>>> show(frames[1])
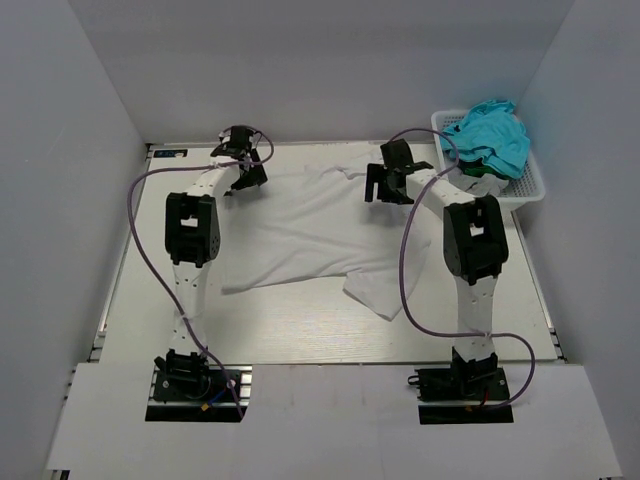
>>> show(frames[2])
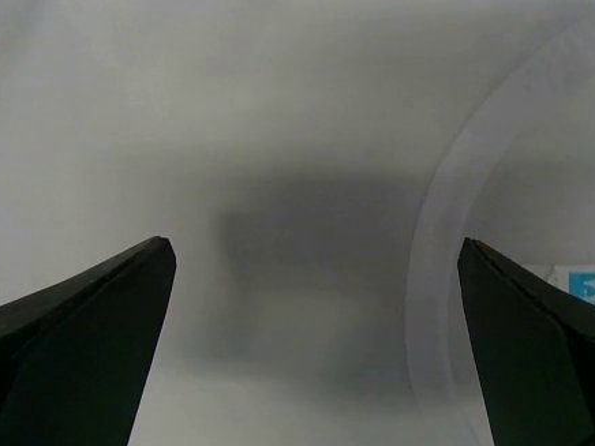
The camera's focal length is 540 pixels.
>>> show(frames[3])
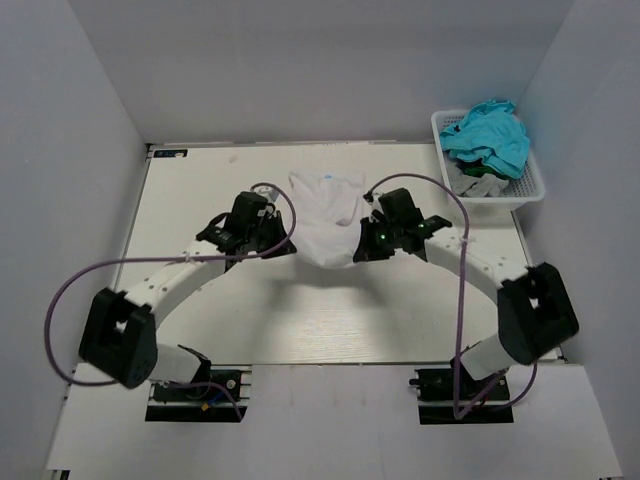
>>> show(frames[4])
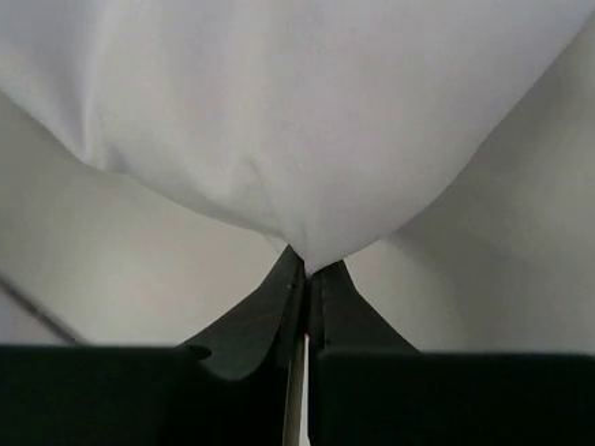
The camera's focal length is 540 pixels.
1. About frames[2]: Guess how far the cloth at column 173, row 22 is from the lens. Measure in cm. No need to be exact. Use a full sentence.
From the lens, the cloth at column 173, row 22 is about 16 centimetres away.
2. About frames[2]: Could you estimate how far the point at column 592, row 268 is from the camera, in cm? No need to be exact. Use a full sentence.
The z-distance from the camera to the point at column 592, row 268 is 17 centimetres.
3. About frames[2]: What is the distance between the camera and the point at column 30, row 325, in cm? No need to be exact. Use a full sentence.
The depth at the point at column 30, row 325 is 9 centimetres.
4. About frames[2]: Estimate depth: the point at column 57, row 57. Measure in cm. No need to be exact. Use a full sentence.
Seen from the camera, the point at column 57, row 57 lies at a depth of 17 centimetres.
